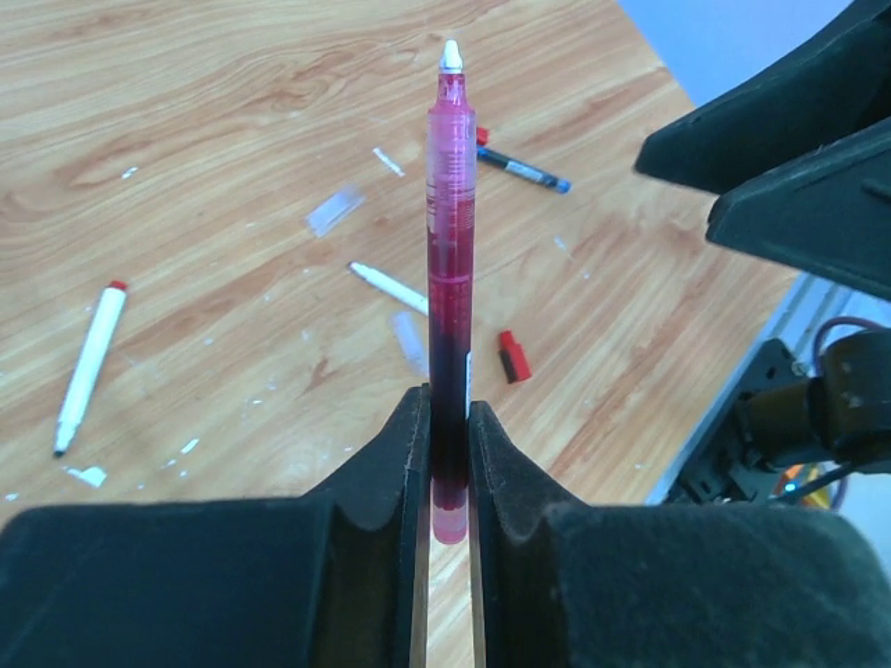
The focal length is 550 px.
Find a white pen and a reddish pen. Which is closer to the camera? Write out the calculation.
White pen: pixel (113, 298), depth ≈ 26.1 cm
Reddish pen: pixel (450, 117), depth ≈ 9.8 cm
Depths: 9.8 < 26.1
Answer: reddish pen
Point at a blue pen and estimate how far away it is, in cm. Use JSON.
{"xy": [490, 156], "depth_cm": 40.5}
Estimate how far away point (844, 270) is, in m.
0.138
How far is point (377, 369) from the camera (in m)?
0.320
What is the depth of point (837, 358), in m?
0.362
